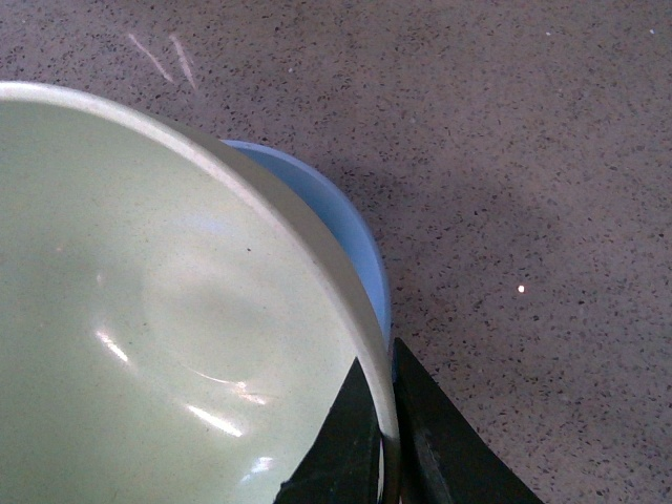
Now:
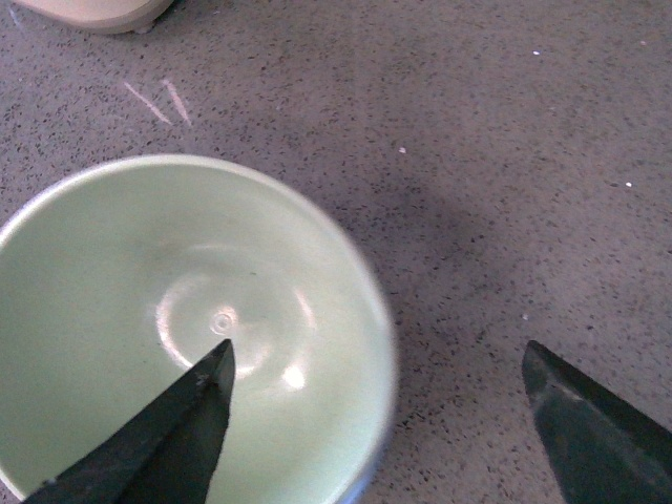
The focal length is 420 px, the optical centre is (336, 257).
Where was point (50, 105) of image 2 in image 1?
[55, 50]
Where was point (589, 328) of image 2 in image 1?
[580, 302]
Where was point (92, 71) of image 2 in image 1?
[100, 19]
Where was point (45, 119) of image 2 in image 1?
[50, 64]
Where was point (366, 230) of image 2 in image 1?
[373, 197]
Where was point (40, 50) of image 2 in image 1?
out of view
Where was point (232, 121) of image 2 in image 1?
[243, 80]
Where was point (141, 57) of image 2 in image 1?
[151, 7]
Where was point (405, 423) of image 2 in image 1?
hidden
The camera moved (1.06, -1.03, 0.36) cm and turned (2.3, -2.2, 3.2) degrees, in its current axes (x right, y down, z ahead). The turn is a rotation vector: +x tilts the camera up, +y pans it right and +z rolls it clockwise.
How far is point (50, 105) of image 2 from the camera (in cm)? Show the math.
In image 1: (55, 50)
Lens distortion: small
With the camera's turn undone = (55, 50) rotated by (-2.3, 2.2, -3.2) degrees = (72, 90)
Disparity in x = 72 - 50 = 22 px
Pixels from centre = 72 - 336 = -264 px
Depth = (focal length * move right - pixels from centre * move ahead) / disparity = (420 * 1.06 - (-264) * 0.36) / 22 = (445.2 - (-95.04)) / 22 = 540.24 / 22 = 24.6 cm
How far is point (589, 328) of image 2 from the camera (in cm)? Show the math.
In image 1: (580, 302)
Lens distortion: small
With the camera's turn undone = (580, 302) rotated by (-2.3, 2.2, -3.2) degrees = (606, 306)
Disparity in y = 306 - 328 = -22 px
Pixels from centre = 306 - 257 = 49 px
Depth = (focal length * move down - pixels from centre * move ahead) / disparity = (420 * (-1.03) - 49 * 0.36) / (-22) = (-432.6 - 17.64) / (-22) = -450.24 / (-22) = 20.5 cm
